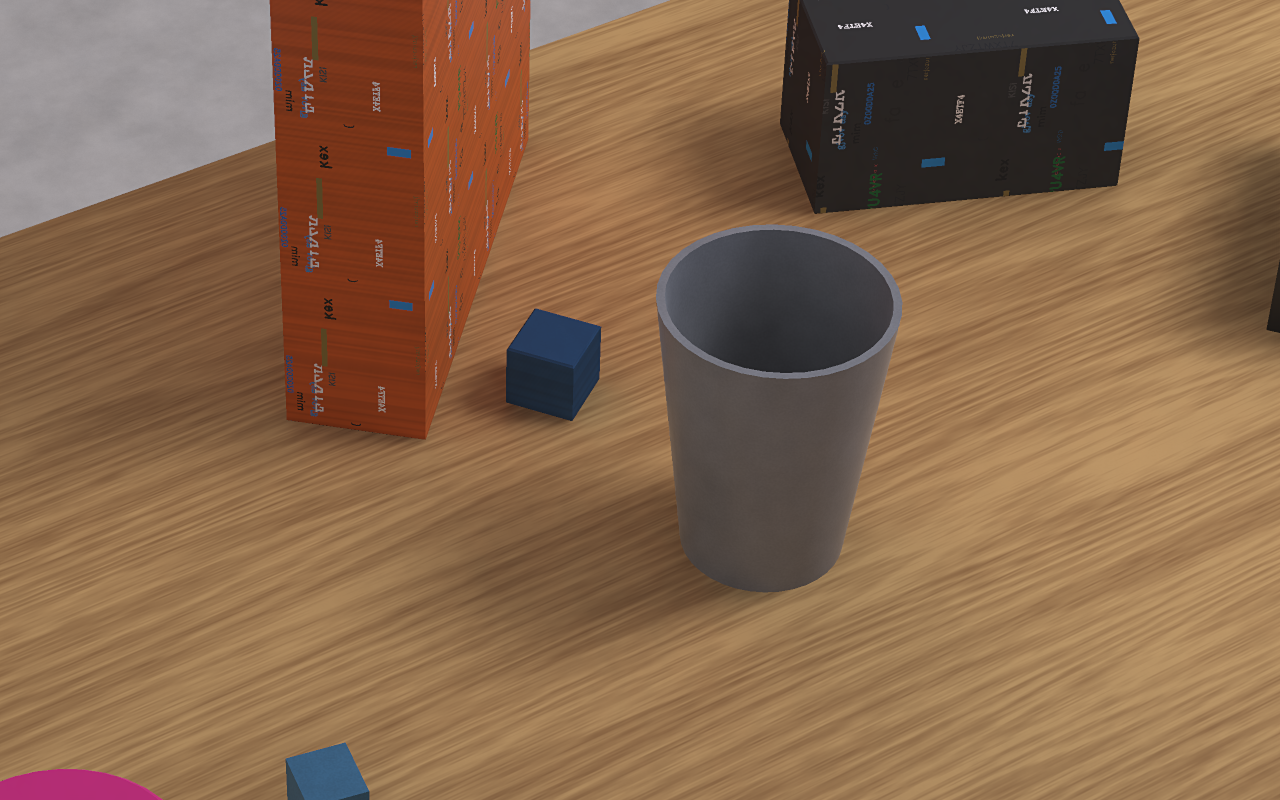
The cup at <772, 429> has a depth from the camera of 118 cm.
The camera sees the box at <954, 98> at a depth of 139 cm.
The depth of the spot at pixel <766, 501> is 121 cm.
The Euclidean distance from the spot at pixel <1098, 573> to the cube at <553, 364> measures 21 cm.
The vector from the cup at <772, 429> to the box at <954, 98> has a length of 26 cm.
